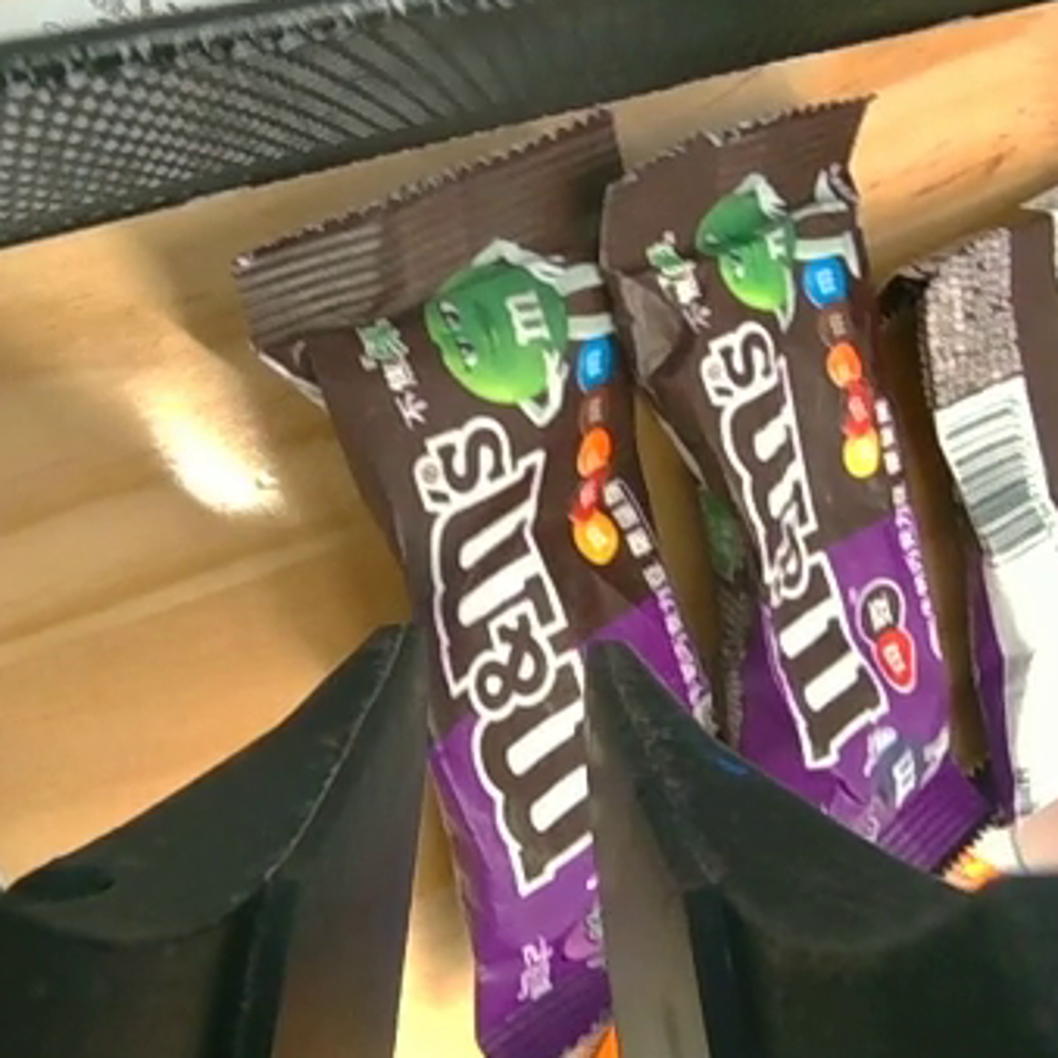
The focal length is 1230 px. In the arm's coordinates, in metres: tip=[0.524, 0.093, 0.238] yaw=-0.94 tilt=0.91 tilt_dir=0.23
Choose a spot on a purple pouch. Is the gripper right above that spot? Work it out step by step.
Purple pouch: at (444, 313)
Where the gripper would land: (427, 633)
Gap right in the image ≈ 0.002 m
Gap up in the image ≈ 0.044 m
Image right, in the arm's axes = (cos(yaw), sin(yaw)) = (cos(-0.94), sin(-0.94)) = (0.590, -0.808)
Image up, in the arm's axes = (-sin(yaw), cos(yaw)) = (0.808, 0.590)
Move = gap right × image right + gap up × image up = 0.002 × (0.590, -0.808) + 0.044 × (0.808, 0.590) = (0.037, 0.024) m
Target = tip + move = (0.524, 0.093) + (0.037, 0.024) = (0.561, 0.117) m
Distance to move = √(0.037² + 0.024²) = 0.044 m
Lined up (within 0.02 m)? 0.044 ≥ 0.02, so no
